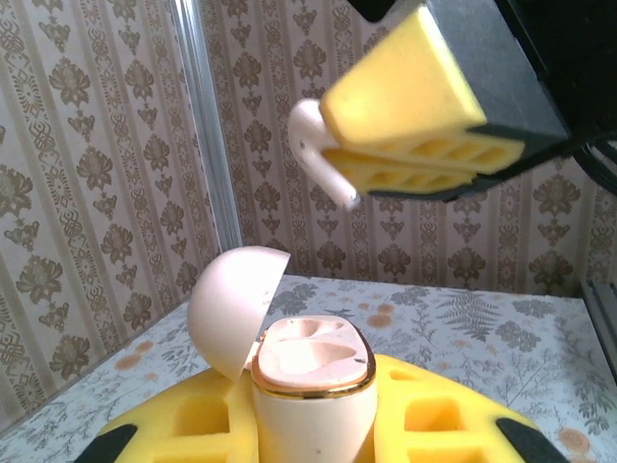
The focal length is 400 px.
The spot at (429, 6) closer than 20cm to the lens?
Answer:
yes
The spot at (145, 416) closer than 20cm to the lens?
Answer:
yes
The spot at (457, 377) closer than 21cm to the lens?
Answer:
no
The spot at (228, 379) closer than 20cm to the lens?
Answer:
yes
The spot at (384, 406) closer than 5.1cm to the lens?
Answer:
no
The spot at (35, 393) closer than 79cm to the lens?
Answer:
yes
